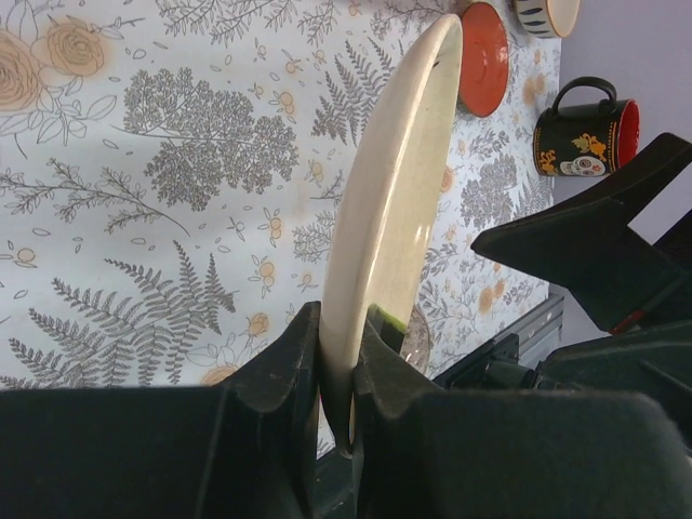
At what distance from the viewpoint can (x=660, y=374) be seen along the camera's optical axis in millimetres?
159

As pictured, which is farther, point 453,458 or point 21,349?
point 21,349

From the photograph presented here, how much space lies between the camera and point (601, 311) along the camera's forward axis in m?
0.239

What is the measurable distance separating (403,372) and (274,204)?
26.0cm

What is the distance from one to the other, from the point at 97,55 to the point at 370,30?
233 mm

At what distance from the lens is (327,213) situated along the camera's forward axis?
0.369 m

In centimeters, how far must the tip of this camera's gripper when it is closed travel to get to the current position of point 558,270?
16.8

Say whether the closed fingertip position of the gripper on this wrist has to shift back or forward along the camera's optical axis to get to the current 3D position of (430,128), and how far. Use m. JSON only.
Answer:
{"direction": "forward", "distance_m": 0.037}

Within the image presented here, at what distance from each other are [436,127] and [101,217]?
0.196 meters

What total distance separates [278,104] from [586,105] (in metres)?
0.496

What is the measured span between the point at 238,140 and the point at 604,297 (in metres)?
0.256

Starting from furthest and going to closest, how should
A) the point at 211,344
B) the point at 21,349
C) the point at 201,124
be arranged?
the point at 211,344
the point at 201,124
the point at 21,349

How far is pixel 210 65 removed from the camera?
0.280 meters

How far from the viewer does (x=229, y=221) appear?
306 mm

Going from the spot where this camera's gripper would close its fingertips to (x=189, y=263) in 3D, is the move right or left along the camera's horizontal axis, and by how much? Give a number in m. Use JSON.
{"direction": "left", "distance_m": 0.100}

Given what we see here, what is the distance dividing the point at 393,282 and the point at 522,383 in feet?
1.477

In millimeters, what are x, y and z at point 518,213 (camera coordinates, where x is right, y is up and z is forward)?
(269, 74, 629)

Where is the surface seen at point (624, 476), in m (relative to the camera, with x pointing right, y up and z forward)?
(0.020, -0.015, 0.030)

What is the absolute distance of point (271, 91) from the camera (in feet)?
1.034

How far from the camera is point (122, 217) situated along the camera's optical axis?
10.09 inches

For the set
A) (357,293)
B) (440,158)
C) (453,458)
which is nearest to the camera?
(453,458)

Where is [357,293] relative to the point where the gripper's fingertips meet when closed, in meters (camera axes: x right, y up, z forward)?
(0.006, 0.011, -0.052)

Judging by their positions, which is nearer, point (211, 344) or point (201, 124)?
point (201, 124)

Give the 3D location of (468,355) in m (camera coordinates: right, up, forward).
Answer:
(0.181, -0.126, 0.583)

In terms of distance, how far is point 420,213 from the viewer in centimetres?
20.8

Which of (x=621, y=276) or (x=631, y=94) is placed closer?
(x=621, y=276)

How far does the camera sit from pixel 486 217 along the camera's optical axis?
0.565 metres
